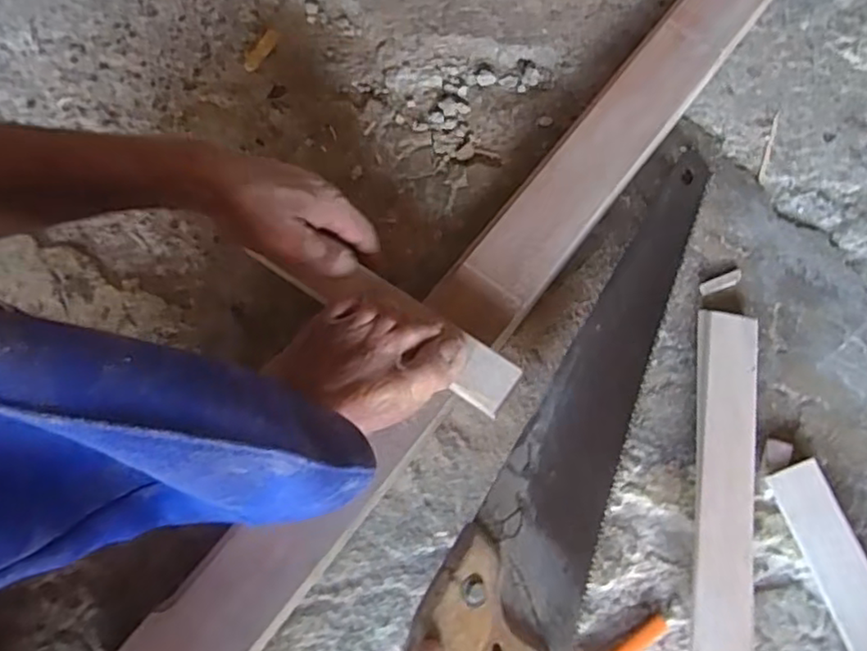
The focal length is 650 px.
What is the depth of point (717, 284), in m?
0.530
